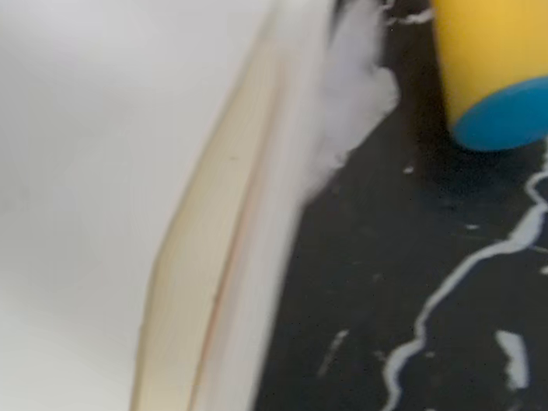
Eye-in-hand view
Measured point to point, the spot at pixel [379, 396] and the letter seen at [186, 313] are 4.3 centimeters apart.
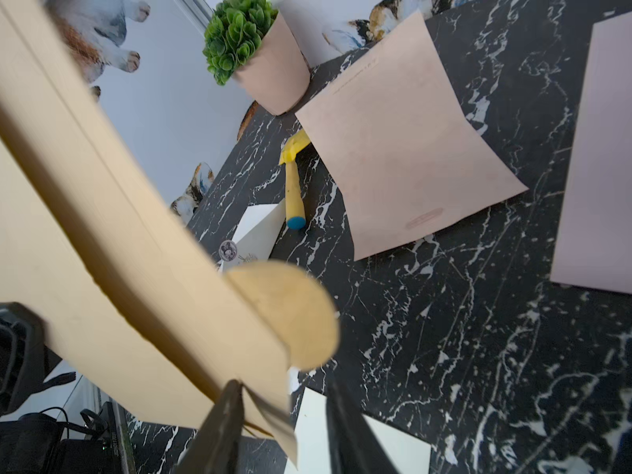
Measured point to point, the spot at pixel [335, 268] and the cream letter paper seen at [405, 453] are 15.4 centimeters apart.
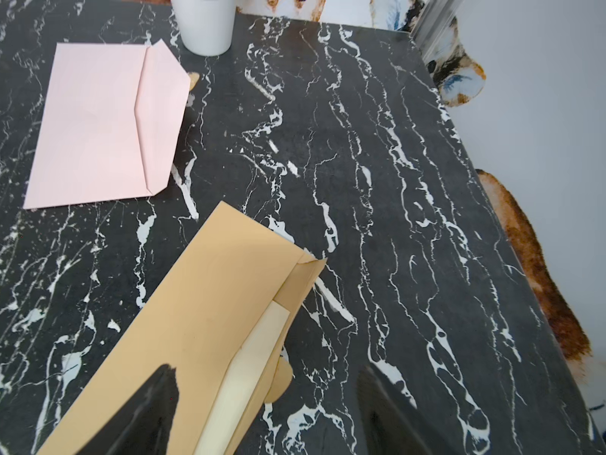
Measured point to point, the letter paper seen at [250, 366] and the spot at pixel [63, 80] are 35.4 centimeters apart.
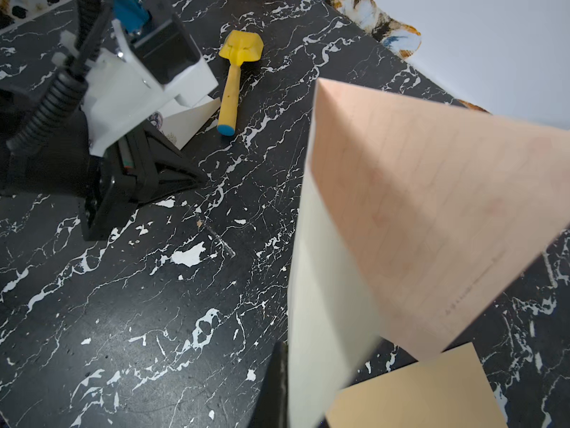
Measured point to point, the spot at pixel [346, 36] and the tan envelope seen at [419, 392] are 53.9 centimeters apart.
